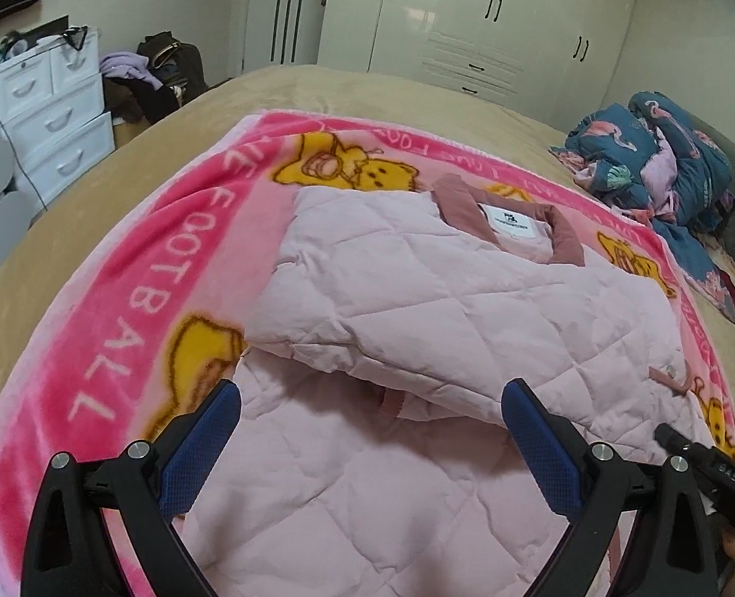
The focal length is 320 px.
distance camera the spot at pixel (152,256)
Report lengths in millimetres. Close to 282 millimetres.
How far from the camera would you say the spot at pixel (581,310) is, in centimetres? Approximately 23.9 centimetres.
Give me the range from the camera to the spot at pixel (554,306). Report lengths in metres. That's 0.233 metres.
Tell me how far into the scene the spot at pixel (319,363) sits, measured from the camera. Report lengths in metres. Somewhere near 0.200 metres.
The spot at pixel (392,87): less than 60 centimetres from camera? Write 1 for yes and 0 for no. 0
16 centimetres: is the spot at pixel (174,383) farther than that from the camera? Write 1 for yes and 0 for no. 1
